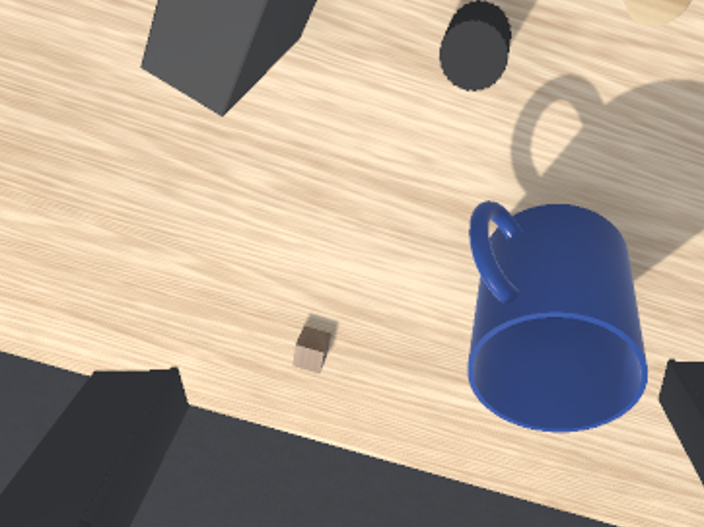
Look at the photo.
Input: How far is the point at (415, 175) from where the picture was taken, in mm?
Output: around 347 mm
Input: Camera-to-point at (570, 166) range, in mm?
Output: around 317 mm
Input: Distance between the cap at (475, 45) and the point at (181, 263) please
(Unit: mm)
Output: around 267 mm
